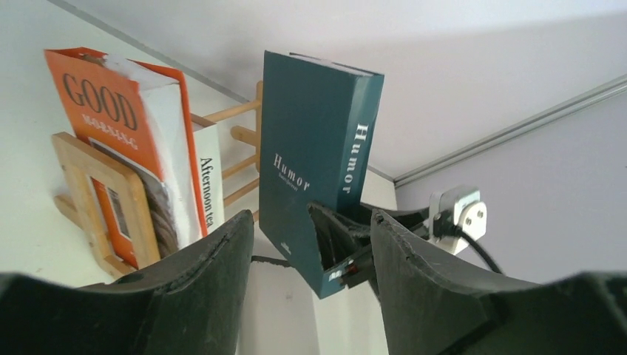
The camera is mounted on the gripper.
Q: Camera distance of the orange book at pixel <123, 95>?
A: 25 cm
Q: Lateral offset, tool tip to the orange book at pixel <123, 95>?
A: 15 cm to the left
